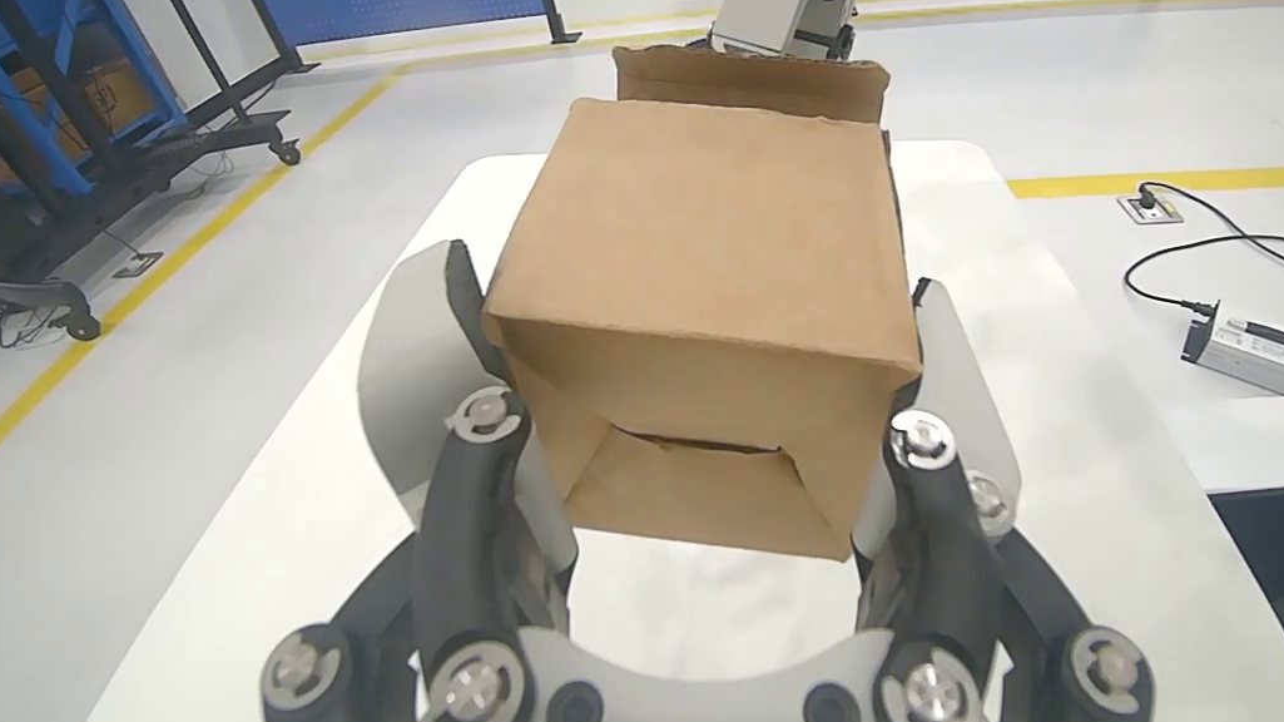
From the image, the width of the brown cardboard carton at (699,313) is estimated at three inches.
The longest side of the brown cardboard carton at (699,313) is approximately five inches.
